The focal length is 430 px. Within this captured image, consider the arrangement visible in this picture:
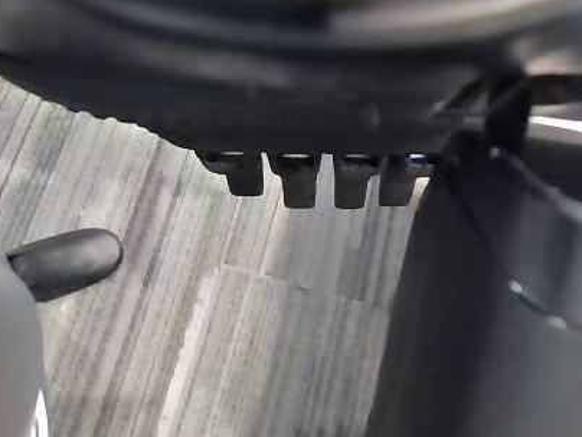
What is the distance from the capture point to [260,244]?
2.046 feet

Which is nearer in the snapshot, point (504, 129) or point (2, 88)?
point (504, 129)

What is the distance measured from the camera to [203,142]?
3.21 inches

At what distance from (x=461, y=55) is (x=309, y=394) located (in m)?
0.626

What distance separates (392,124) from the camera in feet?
0.209

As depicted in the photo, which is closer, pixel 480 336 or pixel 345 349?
pixel 480 336

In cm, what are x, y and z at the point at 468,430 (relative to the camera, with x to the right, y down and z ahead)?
(2.1, 2.5, 4.9)

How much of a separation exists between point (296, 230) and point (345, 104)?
1.907 feet

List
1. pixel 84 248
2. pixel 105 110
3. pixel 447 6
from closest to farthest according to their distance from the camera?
pixel 447 6 → pixel 105 110 → pixel 84 248

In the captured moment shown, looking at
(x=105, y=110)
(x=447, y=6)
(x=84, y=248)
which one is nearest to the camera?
(x=447, y=6)

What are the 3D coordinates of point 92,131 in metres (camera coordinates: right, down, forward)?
(-0.256, -0.112, 0.588)

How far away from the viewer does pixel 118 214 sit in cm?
58.5

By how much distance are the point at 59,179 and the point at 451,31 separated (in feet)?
1.999

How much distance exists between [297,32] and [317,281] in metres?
0.601

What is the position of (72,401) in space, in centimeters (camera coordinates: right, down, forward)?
(-26.2, 22.1, 54.9)

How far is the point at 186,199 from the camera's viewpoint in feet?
1.997

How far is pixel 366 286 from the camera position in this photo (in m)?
0.655

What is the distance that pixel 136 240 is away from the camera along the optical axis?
0.587 m

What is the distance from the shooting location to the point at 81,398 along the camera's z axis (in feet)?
1.808

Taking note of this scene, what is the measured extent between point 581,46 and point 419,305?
0.127ft

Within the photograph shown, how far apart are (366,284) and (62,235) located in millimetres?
416

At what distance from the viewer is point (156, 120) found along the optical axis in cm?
7.1

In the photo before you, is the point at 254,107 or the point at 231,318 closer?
the point at 254,107
